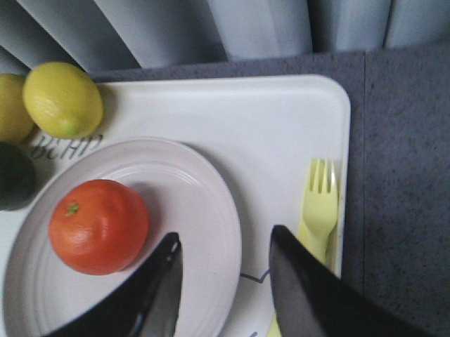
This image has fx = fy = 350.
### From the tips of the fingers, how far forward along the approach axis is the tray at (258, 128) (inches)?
7.3 in

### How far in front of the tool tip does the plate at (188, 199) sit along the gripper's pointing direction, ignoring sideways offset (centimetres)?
15.5 cm

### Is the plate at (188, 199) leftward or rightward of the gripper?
left

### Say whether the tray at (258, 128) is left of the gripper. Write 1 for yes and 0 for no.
0

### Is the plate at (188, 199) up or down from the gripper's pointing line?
down

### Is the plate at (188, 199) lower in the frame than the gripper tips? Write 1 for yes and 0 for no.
0

